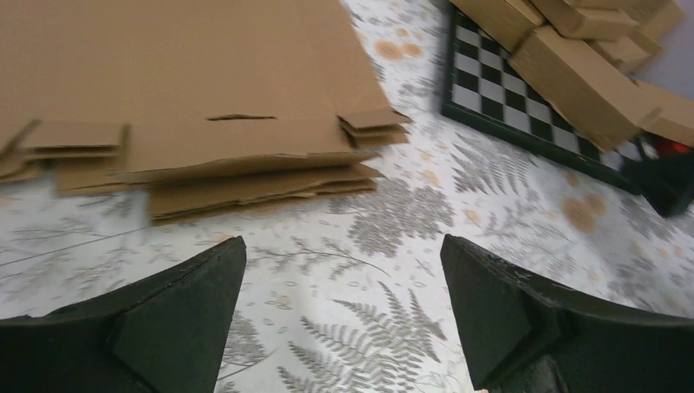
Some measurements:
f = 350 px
gripper approach offset of the chessboard located at (493, 102) (mm)	297
the chessboard located at (493, 102) lateral side relative to the gripper	right
